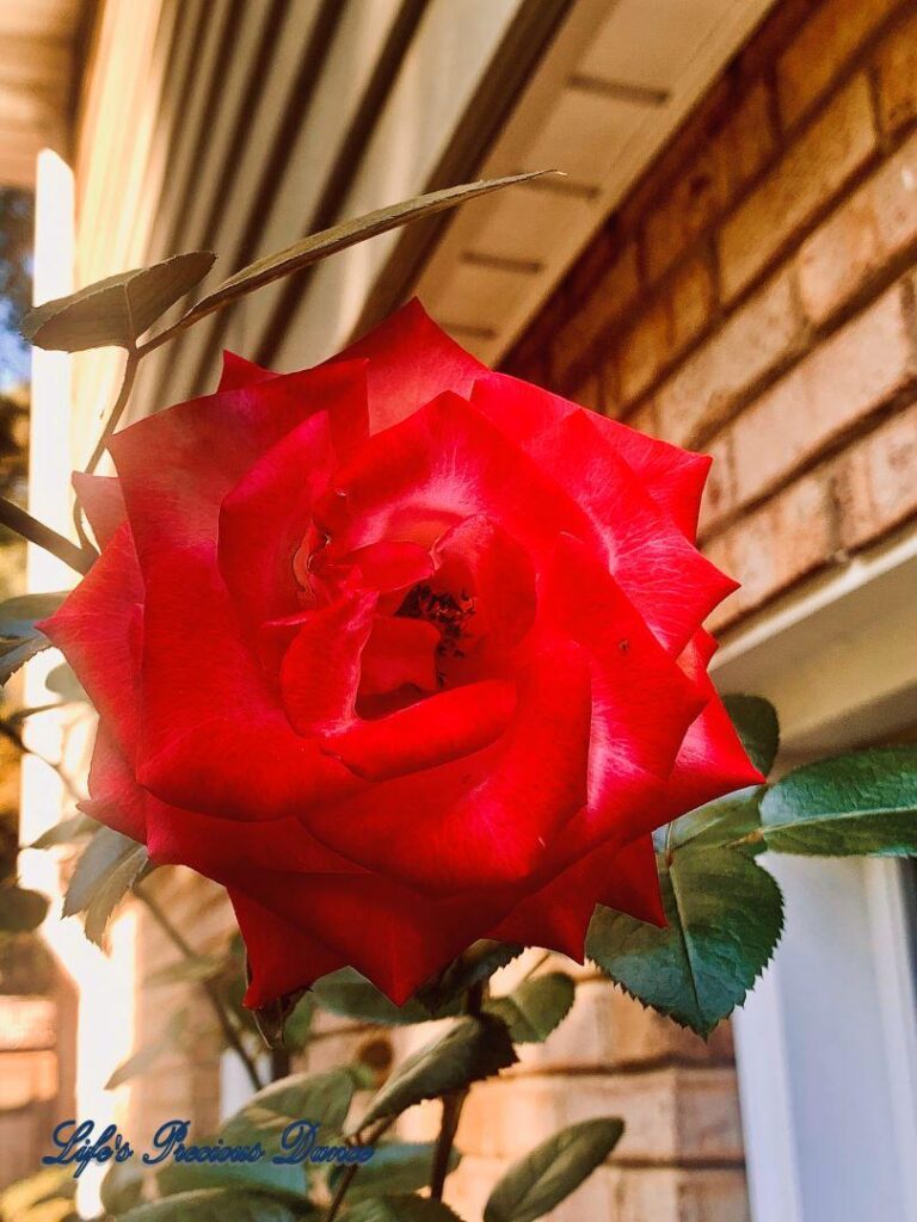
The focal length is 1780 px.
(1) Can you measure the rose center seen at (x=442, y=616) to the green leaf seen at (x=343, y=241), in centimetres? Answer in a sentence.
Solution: The direct distance between the rose center seen at (x=442, y=616) and the green leaf seen at (x=343, y=241) works out to 6.4 centimetres.
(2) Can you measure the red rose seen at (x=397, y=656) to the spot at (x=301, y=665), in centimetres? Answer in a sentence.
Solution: The direct distance between the red rose seen at (x=397, y=656) and the spot at (x=301, y=665) works out to 1.7 centimetres.
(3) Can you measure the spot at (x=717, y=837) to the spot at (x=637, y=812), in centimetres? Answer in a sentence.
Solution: The direct distance between the spot at (x=717, y=837) and the spot at (x=637, y=812) works out to 9.5 centimetres.
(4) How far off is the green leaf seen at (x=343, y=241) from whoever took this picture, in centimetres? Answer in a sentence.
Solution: In camera coordinates, the green leaf seen at (x=343, y=241) has a depth of 28.0 centimetres.
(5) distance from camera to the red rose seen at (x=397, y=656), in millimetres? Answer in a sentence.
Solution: The estimated depth of the red rose seen at (x=397, y=656) from the camera is 254 millimetres.
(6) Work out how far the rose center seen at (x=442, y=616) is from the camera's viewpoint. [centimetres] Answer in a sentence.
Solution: Measured from the camera, the rose center seen at (x=442, y=616) is 26.1 centimetres away.
